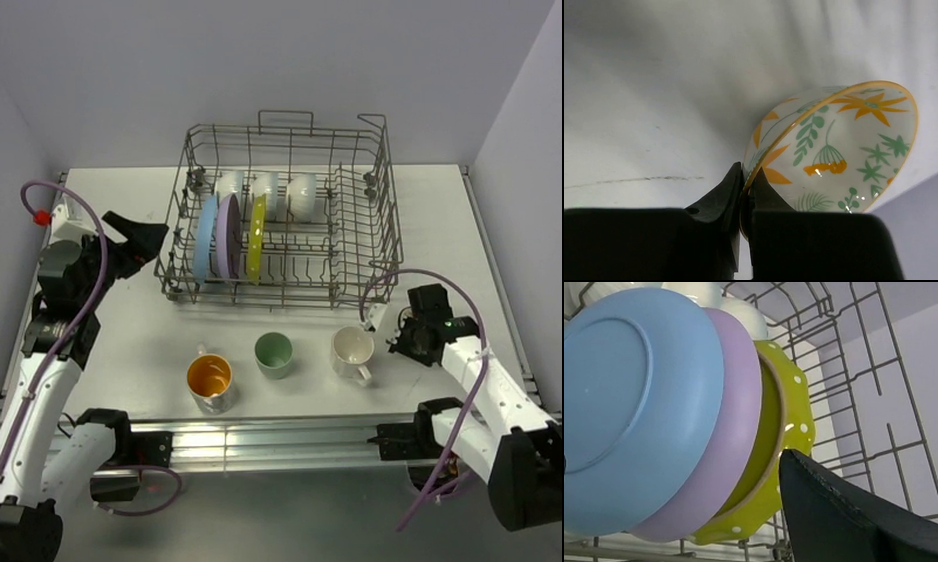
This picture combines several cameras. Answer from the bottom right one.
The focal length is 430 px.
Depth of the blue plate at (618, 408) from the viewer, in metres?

The depth is 0.271 m.

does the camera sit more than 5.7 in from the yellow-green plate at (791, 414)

yes

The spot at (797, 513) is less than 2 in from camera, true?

no

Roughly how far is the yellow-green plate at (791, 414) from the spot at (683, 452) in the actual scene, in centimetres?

Just about 10.6 cm.

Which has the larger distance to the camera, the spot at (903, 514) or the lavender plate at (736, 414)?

The lavender plate at (736, 414) is further.

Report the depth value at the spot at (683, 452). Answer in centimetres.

The camera is 25.7 cm from the spot at (683, 452).

